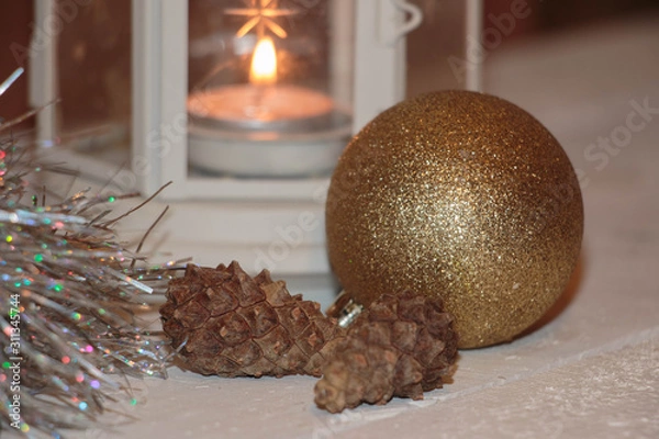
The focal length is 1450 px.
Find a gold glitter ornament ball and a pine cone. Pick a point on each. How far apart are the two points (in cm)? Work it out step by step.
Gold glitter ornament ball: at (458, 212), depth: about 31.5 cm
Pine cone: at (244, 325), depth: about 31.1 cm
Difference in the image plane: about 5.2 cm
Depth difference = 31.5 - 31.1 = 0.4 cm
Distance = sqrt(difference in the image plane^2 + depth difference^2) = sqrt(5.2^2 + 0.4^2) = 5.2 cm
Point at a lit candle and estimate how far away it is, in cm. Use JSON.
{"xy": [265, 125], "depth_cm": 37.5}
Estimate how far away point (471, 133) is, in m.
0.32
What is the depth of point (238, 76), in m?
0.37
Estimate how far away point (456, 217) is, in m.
0.32
